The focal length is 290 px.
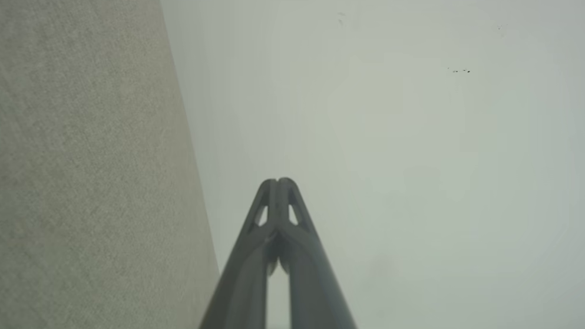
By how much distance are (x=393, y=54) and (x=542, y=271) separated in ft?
2.717

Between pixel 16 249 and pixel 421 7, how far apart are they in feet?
2.045

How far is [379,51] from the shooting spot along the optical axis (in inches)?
22.02

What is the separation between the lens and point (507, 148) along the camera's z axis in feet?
2.135

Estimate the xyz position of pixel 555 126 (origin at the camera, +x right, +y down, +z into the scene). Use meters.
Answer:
(0.571, -0.083, 0.613)

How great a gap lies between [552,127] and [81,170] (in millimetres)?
829

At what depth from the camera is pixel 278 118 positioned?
2.094 ft

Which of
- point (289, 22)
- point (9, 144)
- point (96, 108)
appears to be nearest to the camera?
point (9, 144)

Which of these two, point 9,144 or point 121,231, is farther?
point 121,231

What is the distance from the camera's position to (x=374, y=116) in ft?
2.087

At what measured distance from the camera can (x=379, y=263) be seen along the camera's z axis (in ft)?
2.847

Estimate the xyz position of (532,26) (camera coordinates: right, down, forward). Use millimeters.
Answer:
(438, -252, 514)

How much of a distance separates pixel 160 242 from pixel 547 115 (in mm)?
768

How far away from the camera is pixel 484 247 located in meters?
0.801

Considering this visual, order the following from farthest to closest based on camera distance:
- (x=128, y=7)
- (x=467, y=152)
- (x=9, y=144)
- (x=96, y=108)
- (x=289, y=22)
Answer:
(x=467, y=152)
(x=289, y=22)
(x=128, y=7)
(x=96, y=108)
(x=9, y=144)

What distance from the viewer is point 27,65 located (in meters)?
0.144

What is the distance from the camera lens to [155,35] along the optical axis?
0.933ft

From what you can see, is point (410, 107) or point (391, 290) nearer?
point (410, 107)

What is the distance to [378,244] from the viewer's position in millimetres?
832

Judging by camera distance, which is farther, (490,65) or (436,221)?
(436,221)

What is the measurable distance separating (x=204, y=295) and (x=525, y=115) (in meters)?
0.721

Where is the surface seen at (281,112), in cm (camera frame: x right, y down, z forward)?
(-2.5, -11.3, 63.0)

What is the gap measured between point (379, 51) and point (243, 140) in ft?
1.121
